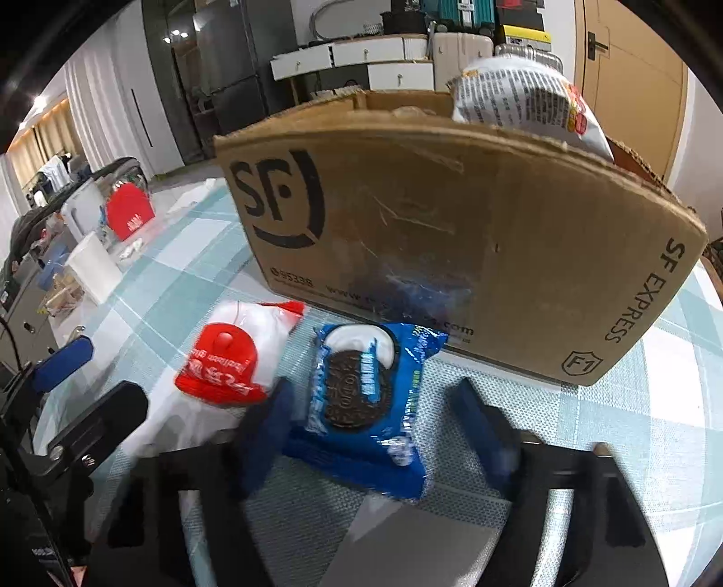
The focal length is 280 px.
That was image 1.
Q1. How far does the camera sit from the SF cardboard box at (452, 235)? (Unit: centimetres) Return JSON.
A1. {"estimate_cm": 8.0}

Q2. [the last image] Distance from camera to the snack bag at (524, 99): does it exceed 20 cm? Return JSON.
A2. {"estimate": false}

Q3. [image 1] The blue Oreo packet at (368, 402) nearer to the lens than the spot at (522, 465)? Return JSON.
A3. {"estimate": false}

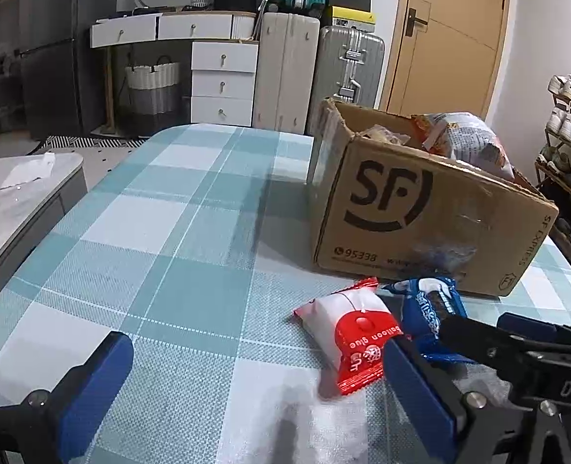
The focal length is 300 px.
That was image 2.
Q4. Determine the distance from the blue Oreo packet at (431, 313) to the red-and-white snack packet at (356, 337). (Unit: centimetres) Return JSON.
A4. {"estimate_cm": 5.9}

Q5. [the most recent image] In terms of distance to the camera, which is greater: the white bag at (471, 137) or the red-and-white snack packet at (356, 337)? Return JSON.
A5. {"estimate": "white bag"}

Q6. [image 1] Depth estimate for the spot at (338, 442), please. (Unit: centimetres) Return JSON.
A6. {"estimate_cm": 8.7}

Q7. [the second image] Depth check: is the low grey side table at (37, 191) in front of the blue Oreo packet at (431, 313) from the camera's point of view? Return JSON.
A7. {"estimate": false}

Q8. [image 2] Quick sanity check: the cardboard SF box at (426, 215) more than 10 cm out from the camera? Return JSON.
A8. {"estimate": true}

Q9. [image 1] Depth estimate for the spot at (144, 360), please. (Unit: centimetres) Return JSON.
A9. {"estimate_cm": 14.5}

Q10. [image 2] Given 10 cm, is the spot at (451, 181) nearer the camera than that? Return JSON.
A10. {"estimate": false}

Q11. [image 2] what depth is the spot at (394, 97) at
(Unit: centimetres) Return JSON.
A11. {"estimate_cm": 199.2}

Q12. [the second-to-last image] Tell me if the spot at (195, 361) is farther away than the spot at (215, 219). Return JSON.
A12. {"estimate": false}

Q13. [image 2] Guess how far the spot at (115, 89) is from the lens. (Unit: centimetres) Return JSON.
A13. {"estimate_cm": 155.7}

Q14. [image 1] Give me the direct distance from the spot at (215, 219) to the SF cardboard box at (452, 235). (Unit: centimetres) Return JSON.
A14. {"estimate_cm": 27.1}

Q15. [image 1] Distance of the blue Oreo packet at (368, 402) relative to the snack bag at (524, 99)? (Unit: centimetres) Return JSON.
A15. {"estimate_cm": 13.3}

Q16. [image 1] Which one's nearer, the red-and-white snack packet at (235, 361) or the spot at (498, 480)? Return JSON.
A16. {"estimate": "spot at (498, 480)"}

